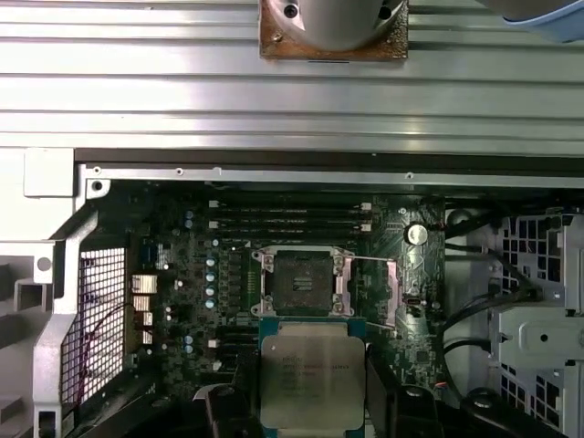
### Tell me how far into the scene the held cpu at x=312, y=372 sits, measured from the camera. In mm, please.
149 millimeters

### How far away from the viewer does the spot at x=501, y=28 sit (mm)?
392 millimeters

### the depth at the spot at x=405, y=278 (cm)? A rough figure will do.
36 centimeters

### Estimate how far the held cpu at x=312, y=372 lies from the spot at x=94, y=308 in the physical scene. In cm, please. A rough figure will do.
20 centimeters

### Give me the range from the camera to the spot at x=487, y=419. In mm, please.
99 millimeters

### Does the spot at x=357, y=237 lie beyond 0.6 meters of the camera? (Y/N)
N

